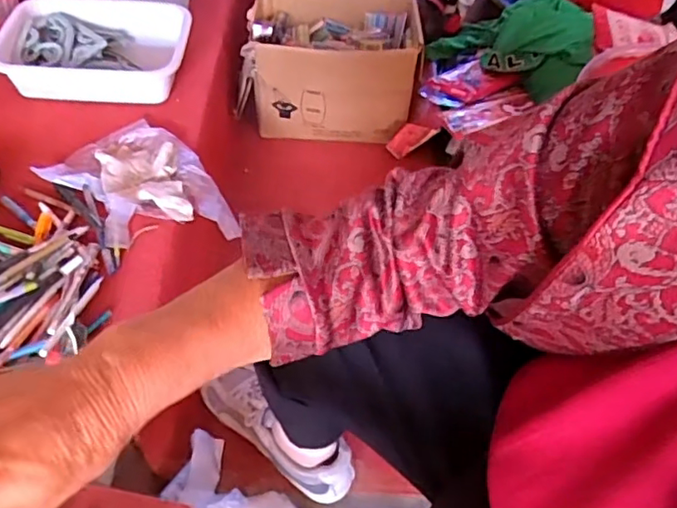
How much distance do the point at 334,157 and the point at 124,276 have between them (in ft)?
1.870

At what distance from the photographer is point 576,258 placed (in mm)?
207

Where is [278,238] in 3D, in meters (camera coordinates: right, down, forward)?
(-0.036, -0.010, 0.342)

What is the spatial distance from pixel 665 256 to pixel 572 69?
916mm

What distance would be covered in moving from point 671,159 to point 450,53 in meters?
1.115

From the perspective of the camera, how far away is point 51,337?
0.614 m

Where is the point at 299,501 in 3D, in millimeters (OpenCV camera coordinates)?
(-50, 309, 734)

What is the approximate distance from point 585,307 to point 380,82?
865mm

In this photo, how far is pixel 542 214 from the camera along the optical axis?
0.263 metres

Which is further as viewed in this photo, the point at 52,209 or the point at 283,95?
the point at 283,95

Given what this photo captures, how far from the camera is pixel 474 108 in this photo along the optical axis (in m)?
1.071

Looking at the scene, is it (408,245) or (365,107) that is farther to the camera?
(365,107)

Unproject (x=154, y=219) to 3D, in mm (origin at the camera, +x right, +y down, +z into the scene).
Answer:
(-250, -46, 768)

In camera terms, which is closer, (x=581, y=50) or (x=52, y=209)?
(x=52, y=209)

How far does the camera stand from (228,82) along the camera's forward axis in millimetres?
1064

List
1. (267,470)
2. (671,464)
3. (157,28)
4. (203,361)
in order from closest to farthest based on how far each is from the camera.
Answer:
(671,464) < (203,361) < (267,470) < (157,28)

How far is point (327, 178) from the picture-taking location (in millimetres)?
1162

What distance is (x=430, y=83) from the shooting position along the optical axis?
1.121 metres

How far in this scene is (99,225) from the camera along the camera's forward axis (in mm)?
739

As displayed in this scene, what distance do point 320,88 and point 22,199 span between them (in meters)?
0.533

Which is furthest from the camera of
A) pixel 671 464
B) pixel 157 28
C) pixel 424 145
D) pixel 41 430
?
pixel 424 145

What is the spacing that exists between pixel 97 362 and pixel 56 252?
474mm

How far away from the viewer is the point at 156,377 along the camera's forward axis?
0.949 ft
